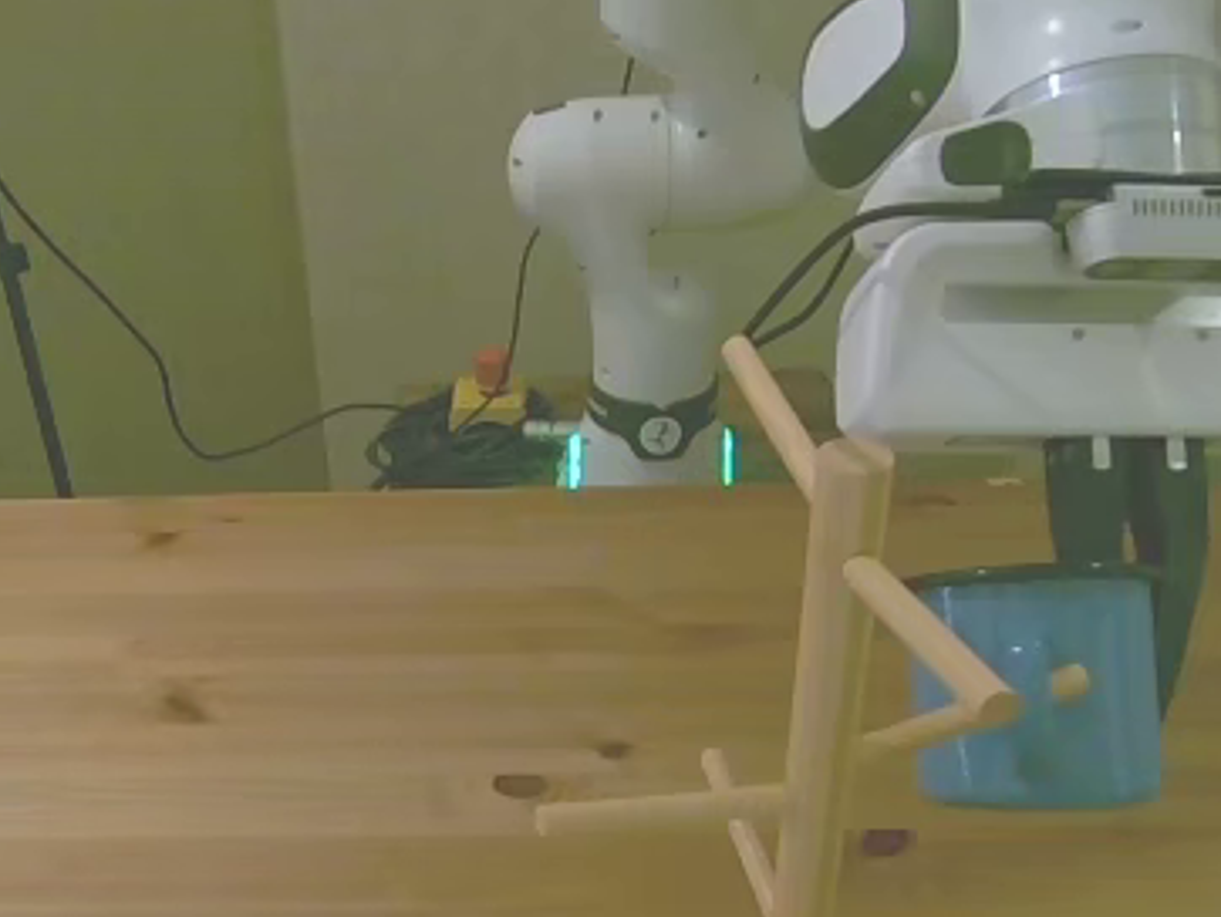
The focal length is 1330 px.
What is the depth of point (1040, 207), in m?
0.462
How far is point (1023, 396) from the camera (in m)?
0.462
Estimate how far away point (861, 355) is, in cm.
46.3
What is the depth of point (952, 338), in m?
0.465
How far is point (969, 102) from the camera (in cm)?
51.6
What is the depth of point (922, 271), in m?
0.467
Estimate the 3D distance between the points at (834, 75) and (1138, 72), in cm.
13.9
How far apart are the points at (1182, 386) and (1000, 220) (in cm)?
8.6
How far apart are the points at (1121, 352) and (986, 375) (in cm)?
4.9
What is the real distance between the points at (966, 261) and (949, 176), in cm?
3.0
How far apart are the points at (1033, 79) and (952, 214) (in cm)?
6.1
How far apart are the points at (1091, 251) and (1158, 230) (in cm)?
2.1
